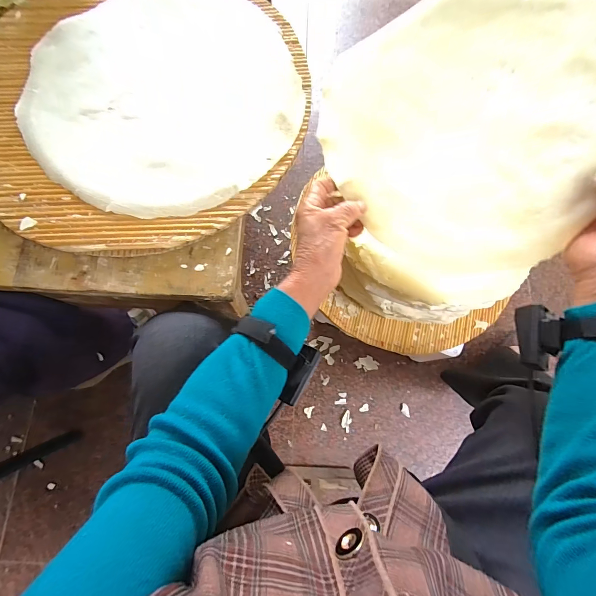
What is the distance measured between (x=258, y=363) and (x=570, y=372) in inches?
12.01

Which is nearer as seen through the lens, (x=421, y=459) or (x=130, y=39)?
(x=130, y=39)

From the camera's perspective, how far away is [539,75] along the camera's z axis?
0.387 meters

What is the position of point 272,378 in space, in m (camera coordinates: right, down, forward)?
(-0.026, 0.079, 0.321)

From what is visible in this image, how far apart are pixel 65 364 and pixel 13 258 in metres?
0.240

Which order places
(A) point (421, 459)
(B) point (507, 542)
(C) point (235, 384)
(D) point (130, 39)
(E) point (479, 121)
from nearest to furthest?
1. (C) point (235, 384)
2. (B) point (507, 542)
3. (E) point (479, 121)
4. (D) point (130, 39)
5. (A) point (421, 459)

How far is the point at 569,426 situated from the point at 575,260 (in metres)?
0.175

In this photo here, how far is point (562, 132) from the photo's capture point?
0.372 meters

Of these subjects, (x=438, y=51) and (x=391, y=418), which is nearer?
(x=438, y=51)

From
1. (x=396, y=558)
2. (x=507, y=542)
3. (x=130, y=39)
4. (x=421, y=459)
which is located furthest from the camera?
(x=421, y=459)

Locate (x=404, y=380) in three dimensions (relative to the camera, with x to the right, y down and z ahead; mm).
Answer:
(270, 211, 847)

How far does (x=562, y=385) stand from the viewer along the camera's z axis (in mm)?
331

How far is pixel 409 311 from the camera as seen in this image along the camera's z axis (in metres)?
0.591

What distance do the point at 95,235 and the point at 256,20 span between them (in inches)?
14.52

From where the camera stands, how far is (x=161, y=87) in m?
0.433

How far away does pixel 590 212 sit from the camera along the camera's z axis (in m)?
0.368

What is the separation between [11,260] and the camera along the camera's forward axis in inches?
14.60

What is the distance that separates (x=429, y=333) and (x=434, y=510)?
0.374 metres

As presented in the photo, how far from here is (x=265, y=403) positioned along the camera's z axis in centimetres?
32.1

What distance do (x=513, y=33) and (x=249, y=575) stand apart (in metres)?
0.599

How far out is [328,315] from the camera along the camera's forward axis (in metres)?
0.666

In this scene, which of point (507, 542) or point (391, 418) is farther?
point (391, 418)

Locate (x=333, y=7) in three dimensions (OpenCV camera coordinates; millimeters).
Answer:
(124, -1038, 1181)
